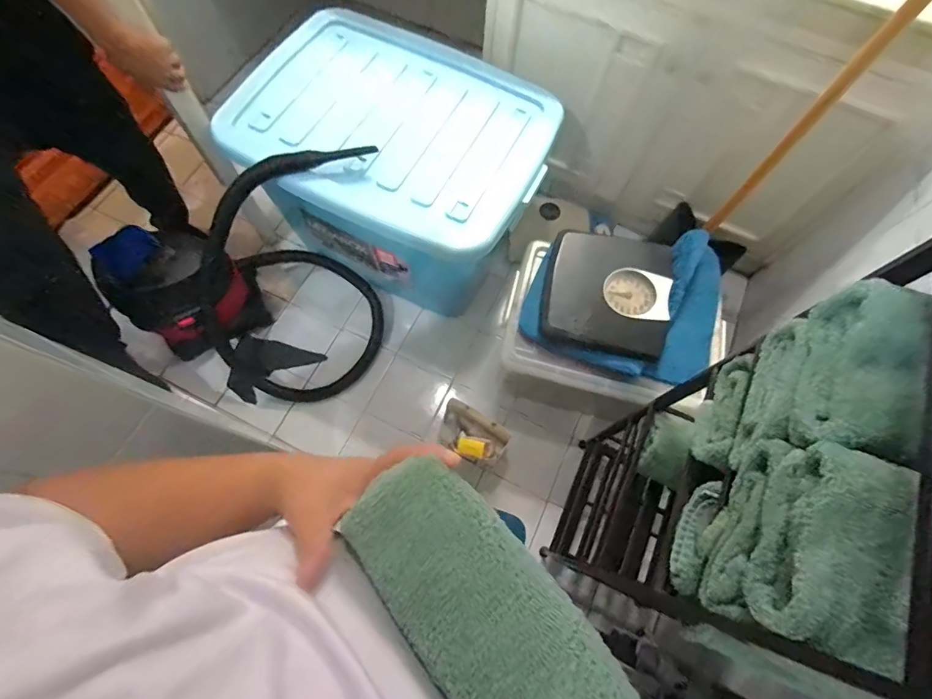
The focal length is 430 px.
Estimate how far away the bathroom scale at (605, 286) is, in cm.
107.1
